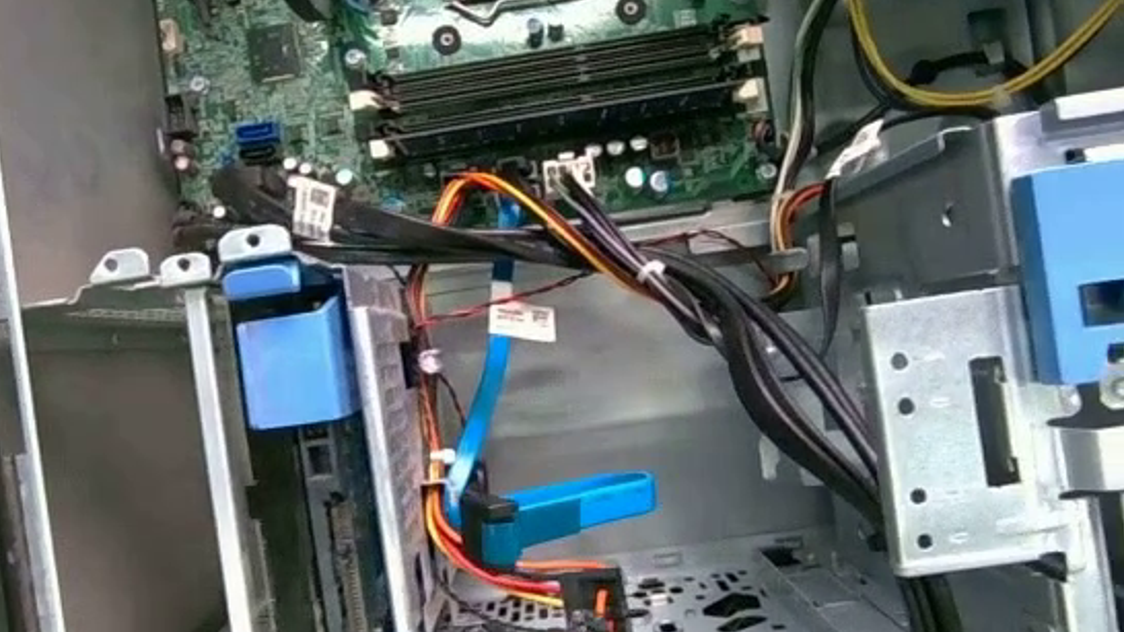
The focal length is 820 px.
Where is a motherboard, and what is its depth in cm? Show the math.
Pixel: (392, 19)
Edge pixels: (161, 28), (760, 28)
Apparent span = 760 - 161 = 599 px
Real span ≈ 23.9 cm
Depth = focal length · real span / apparent span = 820 · 23.9 / 599 = 32.7 cm
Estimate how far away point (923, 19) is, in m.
0.326
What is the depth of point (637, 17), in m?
0.324
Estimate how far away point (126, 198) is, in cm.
29.6
